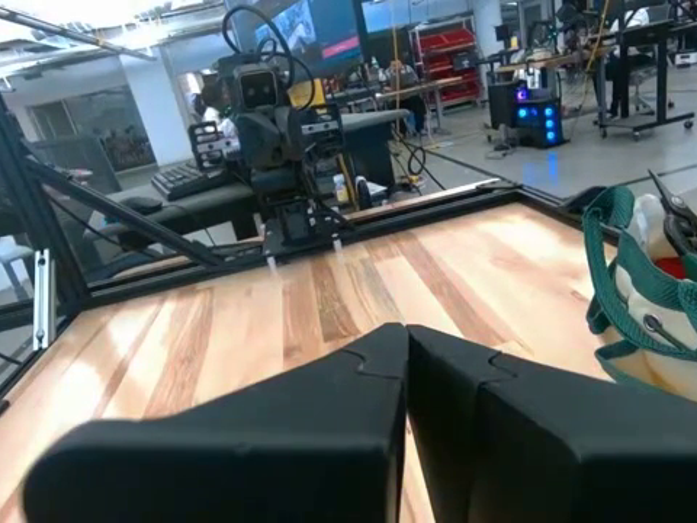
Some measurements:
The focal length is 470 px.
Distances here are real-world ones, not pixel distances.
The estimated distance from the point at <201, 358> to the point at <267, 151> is 252 mm.
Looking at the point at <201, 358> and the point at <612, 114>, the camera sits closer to the point at <201, 358>.
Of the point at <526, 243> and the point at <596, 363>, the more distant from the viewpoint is the point at <526, 243>.
